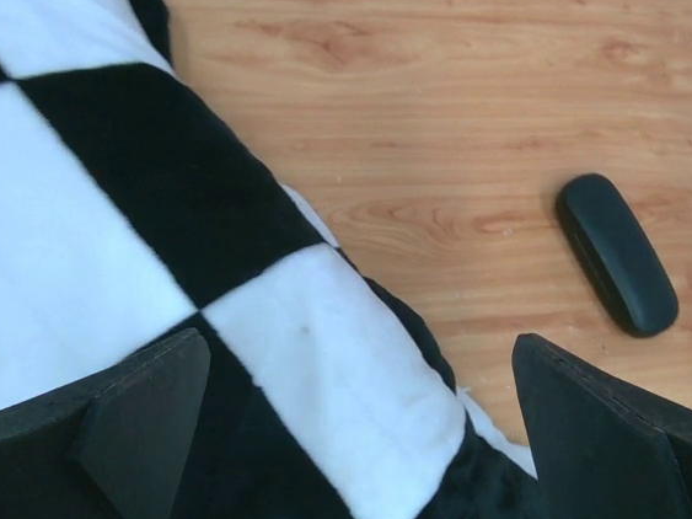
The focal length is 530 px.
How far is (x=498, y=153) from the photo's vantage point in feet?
1.700

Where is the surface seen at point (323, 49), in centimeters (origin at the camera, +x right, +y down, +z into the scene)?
(-2.1, -20.5, 52.6)

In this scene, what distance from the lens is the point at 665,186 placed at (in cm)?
53.0

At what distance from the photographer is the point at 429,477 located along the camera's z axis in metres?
0.273

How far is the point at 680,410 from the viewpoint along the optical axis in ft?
0.292

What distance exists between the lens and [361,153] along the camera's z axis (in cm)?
50.1

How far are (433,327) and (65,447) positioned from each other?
1.327ft

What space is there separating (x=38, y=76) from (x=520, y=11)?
0.480 metres

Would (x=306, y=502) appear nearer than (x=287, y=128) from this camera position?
Yes

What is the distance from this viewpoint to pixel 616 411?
0.288 feet

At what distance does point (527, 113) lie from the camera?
533 millimetres

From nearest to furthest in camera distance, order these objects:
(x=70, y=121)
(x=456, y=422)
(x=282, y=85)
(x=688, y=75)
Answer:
(x=70, y=121)
(x=456, y=422)
(x=282, y=85)
(x=688, y=75)

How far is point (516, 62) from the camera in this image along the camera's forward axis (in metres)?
0.548

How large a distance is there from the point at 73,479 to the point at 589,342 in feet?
1.569

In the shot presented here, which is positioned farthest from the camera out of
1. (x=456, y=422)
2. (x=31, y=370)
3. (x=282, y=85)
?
(x=282, y=85)

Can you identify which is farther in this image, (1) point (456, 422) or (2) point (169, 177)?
(1) point (456, 422)

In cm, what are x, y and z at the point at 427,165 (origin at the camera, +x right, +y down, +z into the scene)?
(7.7, -8.9, 50.6)

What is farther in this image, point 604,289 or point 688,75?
point 688,75

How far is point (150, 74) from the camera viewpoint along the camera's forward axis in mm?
323

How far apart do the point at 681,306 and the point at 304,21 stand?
462mm

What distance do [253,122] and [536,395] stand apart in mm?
424

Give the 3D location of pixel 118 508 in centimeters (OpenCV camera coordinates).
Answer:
(-4.2, 4.5, 9.6)

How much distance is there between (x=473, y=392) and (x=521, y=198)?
0.629 feet
